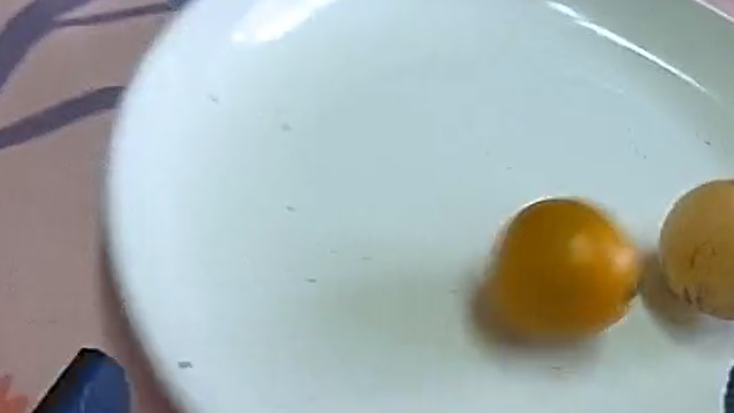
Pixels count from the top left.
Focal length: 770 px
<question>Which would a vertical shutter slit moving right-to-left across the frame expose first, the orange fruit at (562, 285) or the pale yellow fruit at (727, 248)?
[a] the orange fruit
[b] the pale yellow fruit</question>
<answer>[b] the pale yellow fruit</answer>
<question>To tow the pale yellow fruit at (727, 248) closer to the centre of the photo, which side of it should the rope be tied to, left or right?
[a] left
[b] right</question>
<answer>[a] left</answer>
